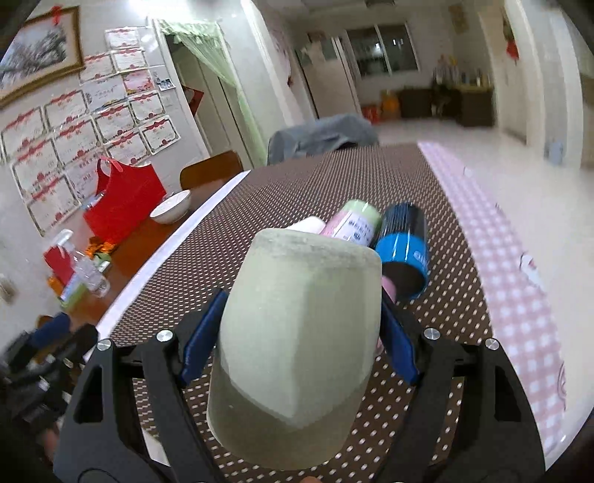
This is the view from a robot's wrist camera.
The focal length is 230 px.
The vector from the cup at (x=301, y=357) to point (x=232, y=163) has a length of 109.6 centimeters.
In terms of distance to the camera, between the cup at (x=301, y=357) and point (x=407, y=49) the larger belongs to point (x=407, y=49).
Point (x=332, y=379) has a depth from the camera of 7.2 centimeters.
